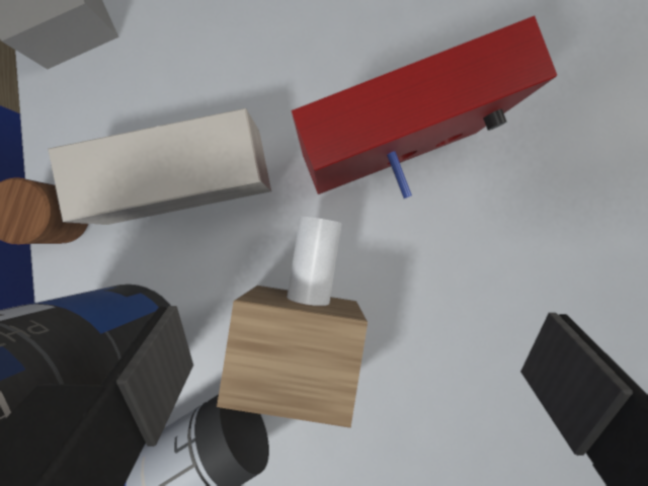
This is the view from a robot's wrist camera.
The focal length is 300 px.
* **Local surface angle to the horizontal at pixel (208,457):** 15 degrees
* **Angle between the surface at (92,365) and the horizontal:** 90 degrees
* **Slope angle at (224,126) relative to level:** 0 degrees
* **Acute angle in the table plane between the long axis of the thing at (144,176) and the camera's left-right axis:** 11 degrees
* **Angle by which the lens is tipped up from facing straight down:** 0 degrees
